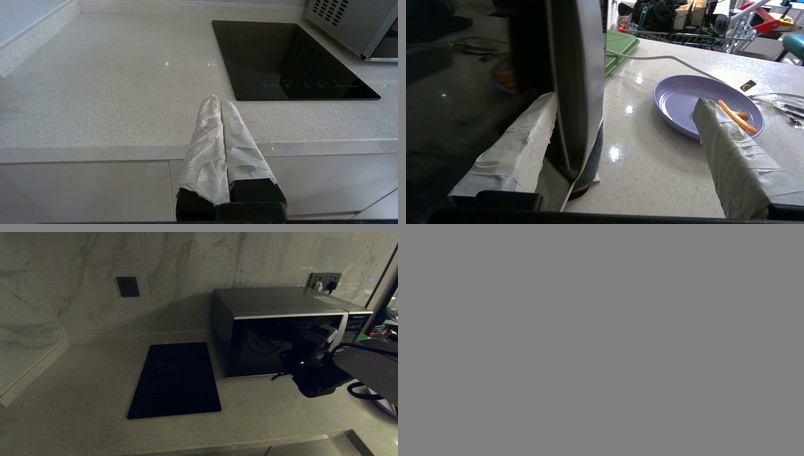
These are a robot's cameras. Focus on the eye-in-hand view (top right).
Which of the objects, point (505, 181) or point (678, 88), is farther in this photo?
point (678, 88)

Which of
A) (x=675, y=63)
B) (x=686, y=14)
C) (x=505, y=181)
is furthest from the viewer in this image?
(x=686, y=14)

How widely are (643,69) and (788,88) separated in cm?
34.5

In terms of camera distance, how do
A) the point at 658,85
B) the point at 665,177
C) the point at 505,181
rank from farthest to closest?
the point at 658,85
the point at 665,177
the point at 505,181

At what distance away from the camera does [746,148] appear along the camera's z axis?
3.41 inches

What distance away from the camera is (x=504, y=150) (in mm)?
82

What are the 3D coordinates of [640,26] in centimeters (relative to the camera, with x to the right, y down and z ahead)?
(16.9, -42.9, 99.6)

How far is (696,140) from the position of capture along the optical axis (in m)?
0.328

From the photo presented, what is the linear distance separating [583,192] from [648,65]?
1.193 feet

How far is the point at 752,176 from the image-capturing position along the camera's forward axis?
0.245 feet

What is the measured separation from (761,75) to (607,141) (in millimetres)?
464

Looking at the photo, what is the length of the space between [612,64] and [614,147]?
230mm

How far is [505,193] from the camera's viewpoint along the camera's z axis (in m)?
0.064

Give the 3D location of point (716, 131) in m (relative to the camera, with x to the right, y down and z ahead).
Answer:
(0.055, 0.009, 0.101)

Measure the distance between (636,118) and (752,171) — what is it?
11.15 inches

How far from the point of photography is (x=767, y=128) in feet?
1.236

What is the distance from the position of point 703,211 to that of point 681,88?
253 millimetres

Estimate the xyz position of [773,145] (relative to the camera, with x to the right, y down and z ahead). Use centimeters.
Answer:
(28.6, 5.6, 34.3)

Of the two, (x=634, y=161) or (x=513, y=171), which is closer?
(x=513, y=171)

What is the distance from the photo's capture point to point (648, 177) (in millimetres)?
271

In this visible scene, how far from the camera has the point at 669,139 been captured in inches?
12.83

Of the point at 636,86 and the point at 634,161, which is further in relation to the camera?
the point at 636,86

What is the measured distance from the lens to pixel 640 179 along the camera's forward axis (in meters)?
0.268
